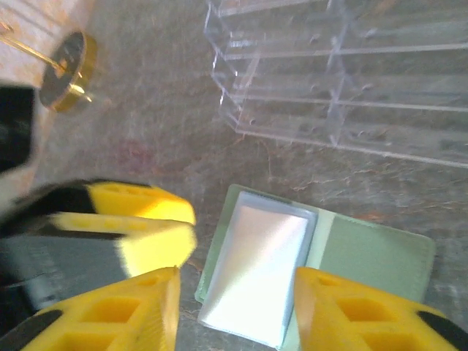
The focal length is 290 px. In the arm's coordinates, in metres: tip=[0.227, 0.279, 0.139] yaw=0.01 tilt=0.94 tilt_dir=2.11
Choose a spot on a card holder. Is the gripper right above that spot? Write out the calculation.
Card holder: at (365, 252)
Where the gripper would land: (343, 272)
Offset right in the picture ~ 0.015 m
Offset up in the picture ~ 0.012 m
Picture right, in the arm's axes = (cos(yaw), sin(yaw)) = (cos(0.01), sin(0.01)) = (1.000, 0.010)
Picture up, in the arm's axes = (-sin(yaw), cos(yaw)) = (-0.010, 1.000)
Move = offset right * picture right + offset up * picture up = 0.015 * (1.000, 0.010) + 0.012 * (-0.010, 1.000) = (0.015, 0.012) m
Target = tip + move = (0.227, 0.279) + (0.015, 0.012) = (0.242, 0.291) m
Distance to move = sqrt(0.015**2 + 0.012**2) = 0.019 m
Lined up (within 0.02 m)? 0.019 < 0.02, so yes
